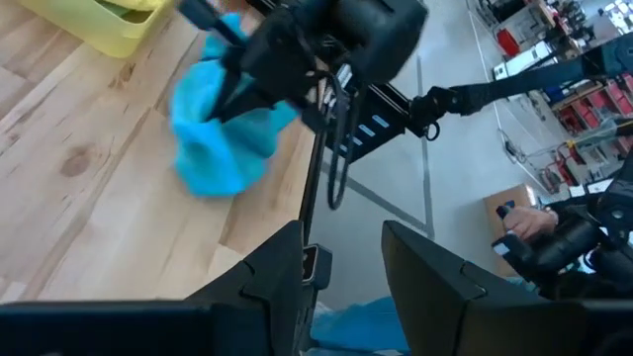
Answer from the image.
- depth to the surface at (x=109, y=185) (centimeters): 31.4
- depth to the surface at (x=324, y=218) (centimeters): 156.3
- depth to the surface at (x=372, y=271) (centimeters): 162.8
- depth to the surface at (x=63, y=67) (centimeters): 33.0
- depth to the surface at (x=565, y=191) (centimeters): 417.2
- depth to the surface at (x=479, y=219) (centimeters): 267.2
